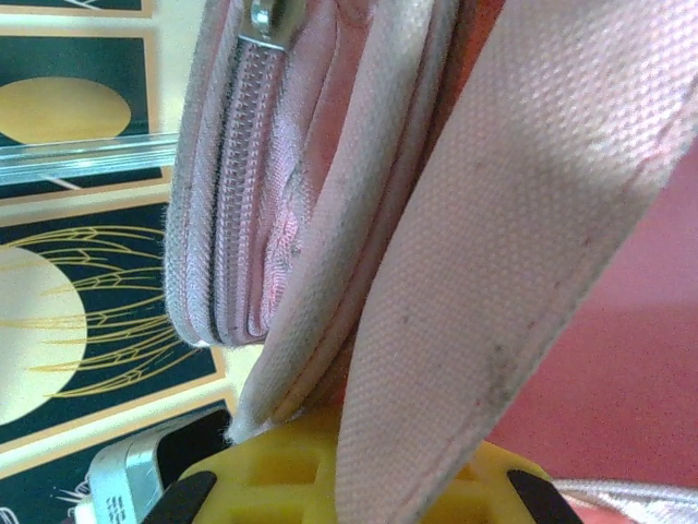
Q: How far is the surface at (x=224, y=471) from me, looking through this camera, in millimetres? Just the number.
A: 64
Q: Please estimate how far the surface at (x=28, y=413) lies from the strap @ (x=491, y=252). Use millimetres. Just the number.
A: 740
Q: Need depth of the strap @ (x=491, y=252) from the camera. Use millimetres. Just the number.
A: 54
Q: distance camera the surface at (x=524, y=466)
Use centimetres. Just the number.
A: 6.3
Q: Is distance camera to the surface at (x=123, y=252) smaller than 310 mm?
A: no
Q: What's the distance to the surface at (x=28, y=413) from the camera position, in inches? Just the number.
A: 23.4
